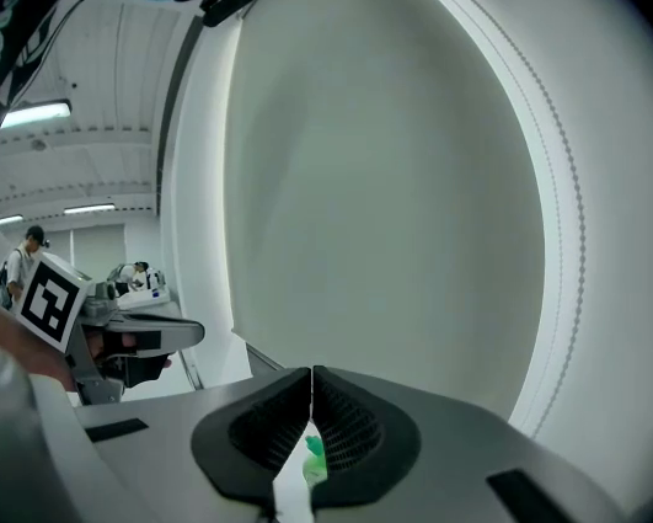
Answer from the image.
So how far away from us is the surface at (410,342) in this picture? 22.0 cm
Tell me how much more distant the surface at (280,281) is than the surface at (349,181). 14.1 cm
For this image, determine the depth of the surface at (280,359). 44.2 cm
